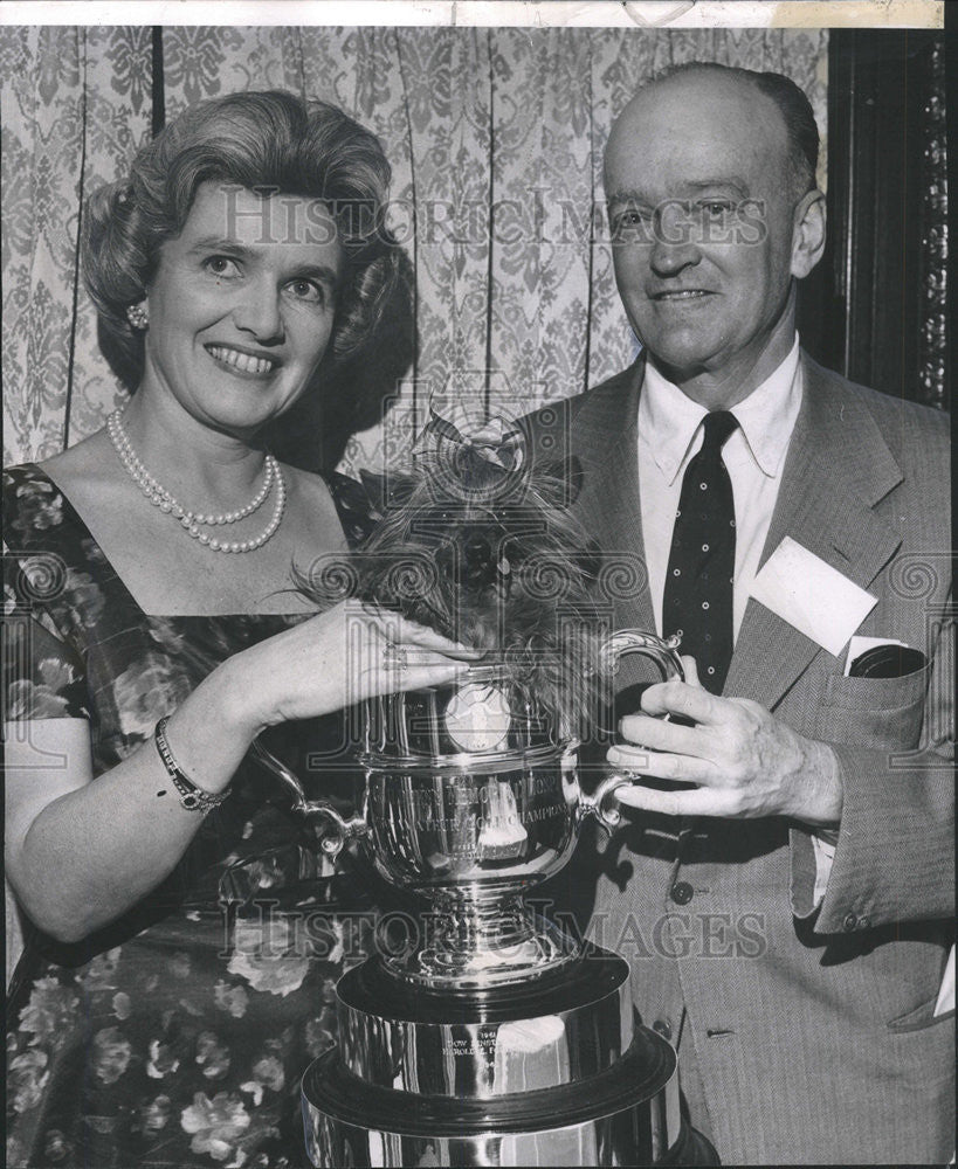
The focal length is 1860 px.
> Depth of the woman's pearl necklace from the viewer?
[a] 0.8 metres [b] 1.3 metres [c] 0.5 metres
[b] 1.3 metres
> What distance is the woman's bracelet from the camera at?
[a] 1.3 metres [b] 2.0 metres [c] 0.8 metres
[a] 1.3 metres
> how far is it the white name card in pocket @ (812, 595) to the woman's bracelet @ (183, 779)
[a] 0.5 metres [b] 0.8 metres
[a] 0.5 metres
